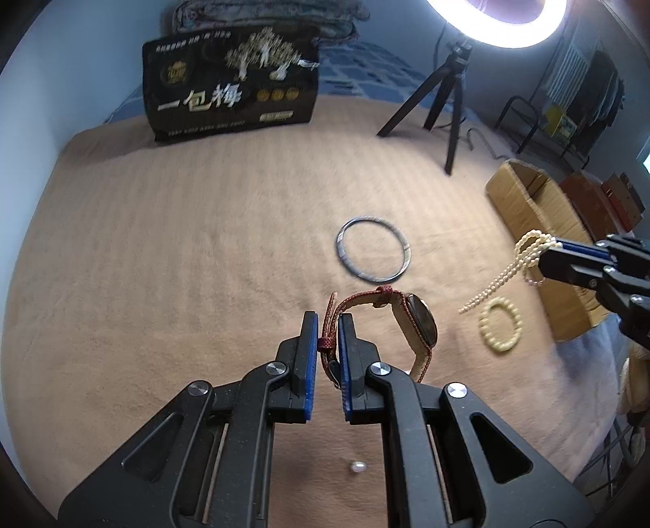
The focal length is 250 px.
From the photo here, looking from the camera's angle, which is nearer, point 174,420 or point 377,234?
point 174,420

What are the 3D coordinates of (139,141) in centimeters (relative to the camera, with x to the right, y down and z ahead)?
(-27.6, -17.0, 26.6)

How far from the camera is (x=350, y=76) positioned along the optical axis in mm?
547

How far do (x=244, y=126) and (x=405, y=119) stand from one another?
0.955 ft

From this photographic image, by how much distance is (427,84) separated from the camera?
274mm

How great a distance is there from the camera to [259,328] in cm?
17.3

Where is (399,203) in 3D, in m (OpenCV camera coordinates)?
(0.083, -0.059, 0.267)

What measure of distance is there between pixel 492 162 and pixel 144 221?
1.858 ft

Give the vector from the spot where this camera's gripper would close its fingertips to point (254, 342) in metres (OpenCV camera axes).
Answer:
(-0.051, 0.027, 0.037)

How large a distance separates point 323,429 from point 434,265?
17.8cm

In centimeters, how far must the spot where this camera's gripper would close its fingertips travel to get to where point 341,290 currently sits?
7.1

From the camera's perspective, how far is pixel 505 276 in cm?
13.4

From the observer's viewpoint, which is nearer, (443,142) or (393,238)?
(393,238)

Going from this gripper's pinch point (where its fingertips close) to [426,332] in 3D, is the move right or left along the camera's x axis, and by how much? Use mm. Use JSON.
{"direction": "right", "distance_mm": 49}

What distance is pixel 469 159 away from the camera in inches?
14.50

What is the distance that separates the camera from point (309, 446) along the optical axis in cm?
13.3

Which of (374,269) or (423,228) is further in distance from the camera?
(423,228)

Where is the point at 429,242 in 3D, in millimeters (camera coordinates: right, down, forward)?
(107, -14, 243)

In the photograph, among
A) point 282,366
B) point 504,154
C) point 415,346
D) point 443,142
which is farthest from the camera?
point 504,154

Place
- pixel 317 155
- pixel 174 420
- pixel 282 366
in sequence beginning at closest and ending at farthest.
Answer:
pixel 174 420 < pixel 282 366 < pixel 317 155

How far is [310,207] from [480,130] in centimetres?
54.1

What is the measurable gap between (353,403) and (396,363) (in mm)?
120

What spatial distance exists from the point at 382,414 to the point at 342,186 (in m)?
0.24

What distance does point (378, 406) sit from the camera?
6.6cm

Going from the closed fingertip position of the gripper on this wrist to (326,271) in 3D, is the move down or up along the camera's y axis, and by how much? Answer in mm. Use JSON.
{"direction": "up", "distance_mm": 22}

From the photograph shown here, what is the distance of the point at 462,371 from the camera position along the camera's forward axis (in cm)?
17.4

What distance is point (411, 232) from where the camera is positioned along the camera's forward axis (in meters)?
0.25
